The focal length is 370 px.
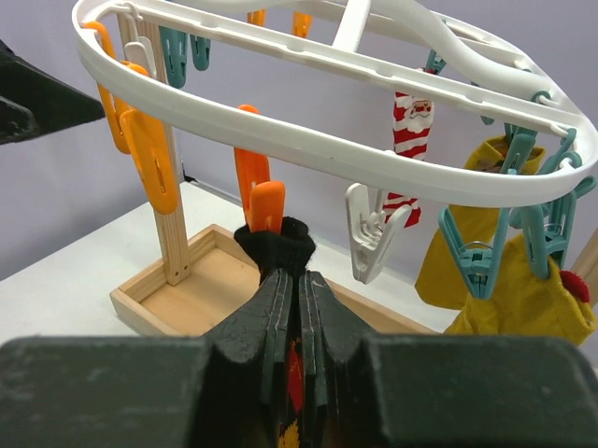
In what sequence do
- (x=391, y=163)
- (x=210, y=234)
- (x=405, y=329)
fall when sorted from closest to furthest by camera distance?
(x=391, y=163), (x=405, y=329), (x=210, y=234)

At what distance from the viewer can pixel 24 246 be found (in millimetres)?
703

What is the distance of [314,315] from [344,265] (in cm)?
65.2

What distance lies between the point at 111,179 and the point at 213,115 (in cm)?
74.8

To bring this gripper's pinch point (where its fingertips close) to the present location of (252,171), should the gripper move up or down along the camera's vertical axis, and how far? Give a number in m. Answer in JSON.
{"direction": "up", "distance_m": 0.041}

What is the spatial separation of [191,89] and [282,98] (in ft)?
0.815

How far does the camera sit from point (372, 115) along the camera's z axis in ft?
2.070

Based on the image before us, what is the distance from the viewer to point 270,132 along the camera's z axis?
0.515 feet

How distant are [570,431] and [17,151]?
0.808 meters

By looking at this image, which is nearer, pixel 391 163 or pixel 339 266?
pixel 391 163

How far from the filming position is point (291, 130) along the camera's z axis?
6.15 inches

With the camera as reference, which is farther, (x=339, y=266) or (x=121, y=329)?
(x=339, y=266)

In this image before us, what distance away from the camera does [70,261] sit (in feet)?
2.305

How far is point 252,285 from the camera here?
66.5 cm

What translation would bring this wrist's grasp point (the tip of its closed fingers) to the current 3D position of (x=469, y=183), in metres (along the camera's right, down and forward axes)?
(0.080, -0.036, 0.014)

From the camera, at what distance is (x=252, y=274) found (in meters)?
0.687

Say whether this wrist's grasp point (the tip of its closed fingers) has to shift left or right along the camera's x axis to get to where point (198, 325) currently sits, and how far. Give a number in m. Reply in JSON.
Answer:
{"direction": "left", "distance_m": 0.155}

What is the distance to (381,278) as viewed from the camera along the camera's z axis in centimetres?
70.4

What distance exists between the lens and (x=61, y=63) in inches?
25.40

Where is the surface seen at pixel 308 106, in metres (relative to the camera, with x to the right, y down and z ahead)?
(0.022, -0.217, 0.688)

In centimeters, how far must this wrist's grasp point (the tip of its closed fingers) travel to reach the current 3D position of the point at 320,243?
64.5

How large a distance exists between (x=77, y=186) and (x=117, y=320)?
12.57 inches

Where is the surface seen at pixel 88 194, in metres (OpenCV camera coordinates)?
(-0.442, -0.060, 0.773)

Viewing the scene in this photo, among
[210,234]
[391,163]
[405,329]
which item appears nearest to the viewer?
[391,163]

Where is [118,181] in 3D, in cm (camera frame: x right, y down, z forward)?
(-40.2, -9.3, 82.1)

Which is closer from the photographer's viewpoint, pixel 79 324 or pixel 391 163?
pixel 391 163

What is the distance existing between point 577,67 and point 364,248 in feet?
1.395
